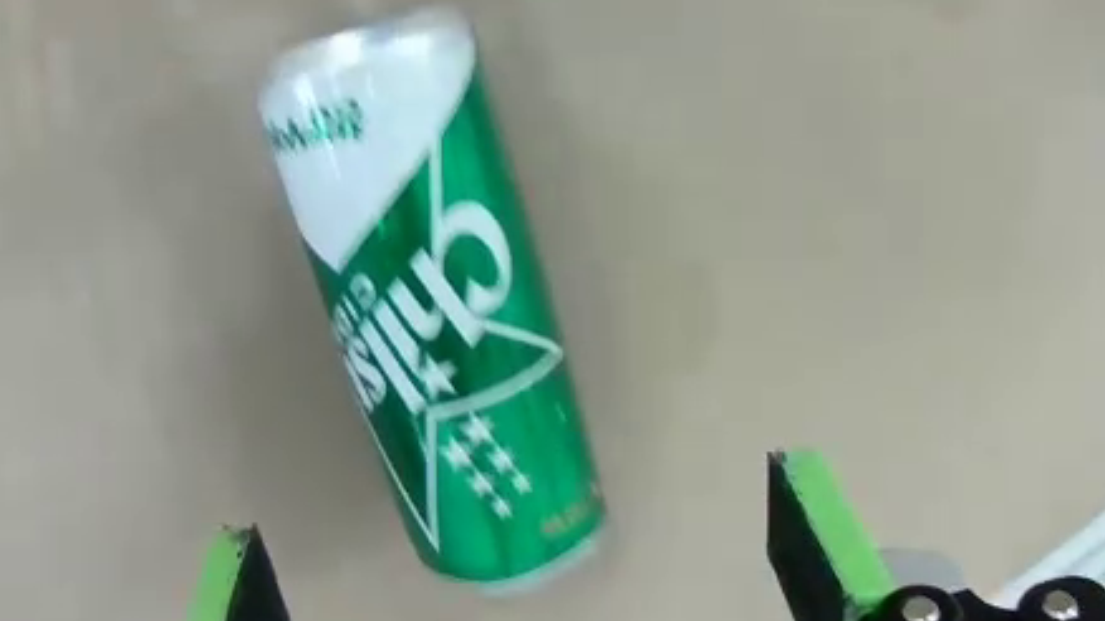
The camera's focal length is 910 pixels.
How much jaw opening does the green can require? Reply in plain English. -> In reality, the green can is 4.9 centimeters wide.
